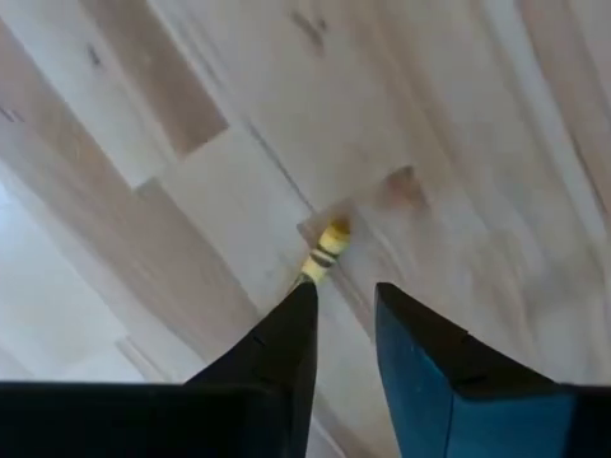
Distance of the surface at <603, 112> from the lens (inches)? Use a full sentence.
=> The distance from the camera to the surface at <603, 112> is 4.6 in.
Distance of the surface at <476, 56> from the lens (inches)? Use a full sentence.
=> The distance from the camera to the surface at <476, 56> is 4.6 in.
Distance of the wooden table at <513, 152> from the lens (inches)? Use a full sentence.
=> The distance from the camera to the wooden table at <513, 152> is 4.9 in.
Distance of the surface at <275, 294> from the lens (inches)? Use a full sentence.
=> The distance from the camera to the surface at <275, 294> is 6.2 in.
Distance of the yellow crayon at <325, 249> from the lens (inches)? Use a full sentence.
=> The distance from the camera to the yellow crayon at <325, 249> is 5.6 in.
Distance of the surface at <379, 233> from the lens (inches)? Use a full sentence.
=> The distance from the camera to the surface at <379, 233> is 5.5 in.
